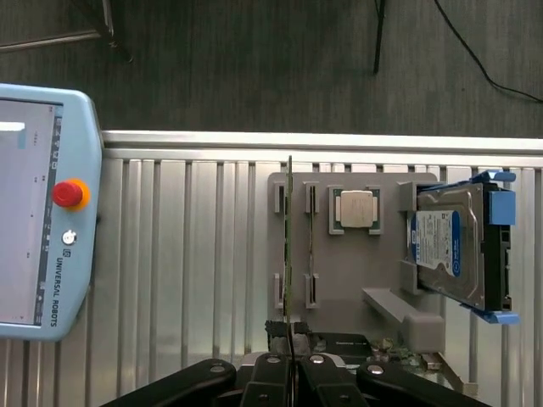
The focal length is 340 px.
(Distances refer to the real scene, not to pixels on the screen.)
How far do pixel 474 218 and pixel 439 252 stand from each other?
0.063 metres

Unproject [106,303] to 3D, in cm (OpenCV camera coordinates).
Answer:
(-20.6, 12.1, 41.5)

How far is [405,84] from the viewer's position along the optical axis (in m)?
1.278

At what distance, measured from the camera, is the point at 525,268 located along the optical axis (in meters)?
0.413

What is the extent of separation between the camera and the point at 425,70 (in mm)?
1283

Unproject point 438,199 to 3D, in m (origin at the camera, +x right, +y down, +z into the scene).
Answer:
(0.164, -0.008, 0.325)

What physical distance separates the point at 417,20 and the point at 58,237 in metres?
1.445

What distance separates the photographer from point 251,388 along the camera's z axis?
8.8 cm

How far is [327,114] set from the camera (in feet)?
4.145

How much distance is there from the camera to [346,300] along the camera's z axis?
40.4 centimetres

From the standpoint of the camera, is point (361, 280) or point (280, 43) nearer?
point (361, 280)

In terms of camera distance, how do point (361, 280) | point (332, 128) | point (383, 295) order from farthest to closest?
point (332, 128) → point (361, 280) → point (383, 295)

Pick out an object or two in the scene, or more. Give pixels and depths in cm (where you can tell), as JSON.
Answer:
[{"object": "teach pendant", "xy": [42, 213], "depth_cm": 38.8}, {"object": "slatted table", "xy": [187, 255], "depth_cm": 41.6}, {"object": "silver processor chip", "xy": [355, 208], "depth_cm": 39.4}, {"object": "grey parts holder", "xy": [382, 181], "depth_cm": 40.9}, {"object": "ram", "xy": [288, 246]}, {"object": "blue-labelled hard drive", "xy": [450, 246], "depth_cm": 30.4}]

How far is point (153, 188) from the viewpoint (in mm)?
419

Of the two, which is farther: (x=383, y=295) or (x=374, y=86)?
(x=374, y=86)

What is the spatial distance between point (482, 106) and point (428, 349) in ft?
4.350

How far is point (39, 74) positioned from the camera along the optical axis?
1267 mm

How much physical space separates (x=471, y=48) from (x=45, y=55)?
1.653 meters
